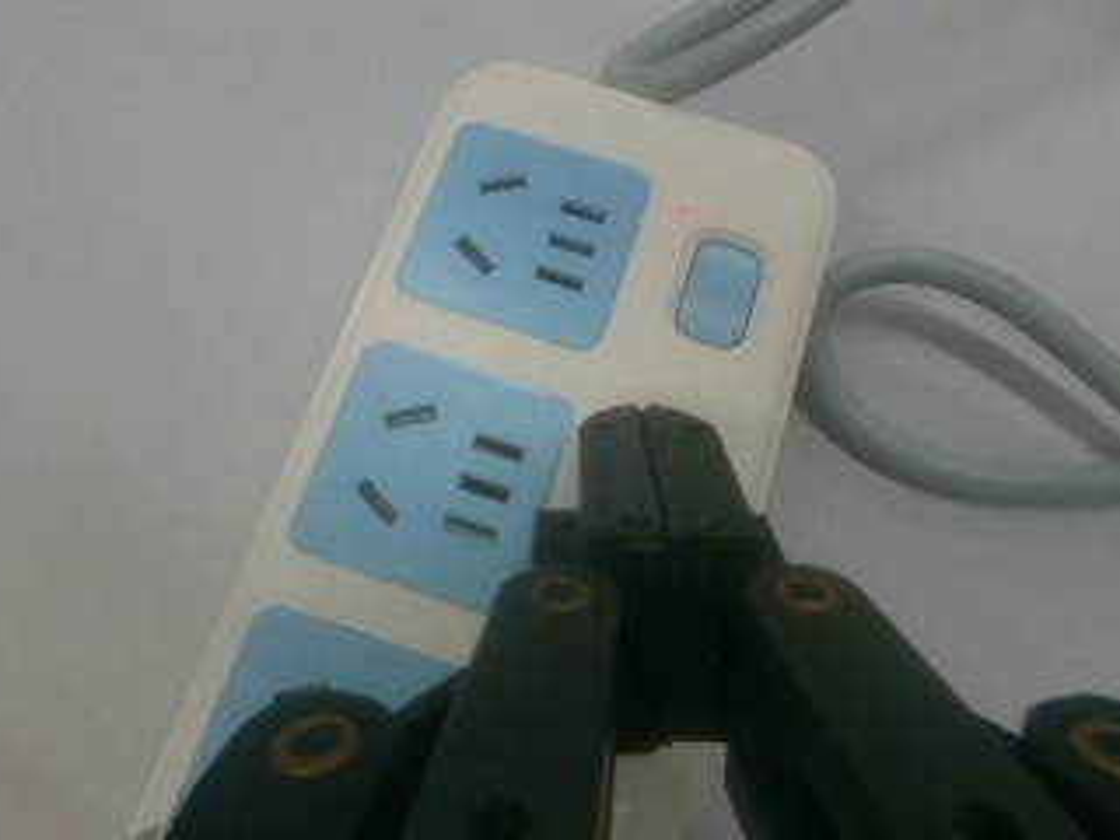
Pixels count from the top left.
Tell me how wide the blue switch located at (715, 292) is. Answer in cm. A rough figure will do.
1 centimetre
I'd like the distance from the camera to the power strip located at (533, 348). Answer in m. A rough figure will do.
0.12 metres
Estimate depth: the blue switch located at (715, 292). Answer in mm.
123 millimetres
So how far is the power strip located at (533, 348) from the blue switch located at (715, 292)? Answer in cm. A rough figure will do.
3 centimetres
